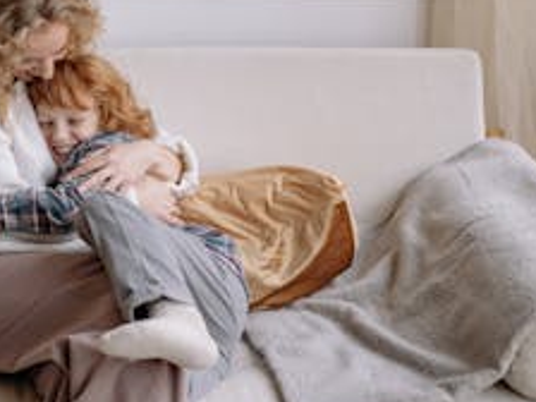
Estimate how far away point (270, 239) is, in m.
2.41
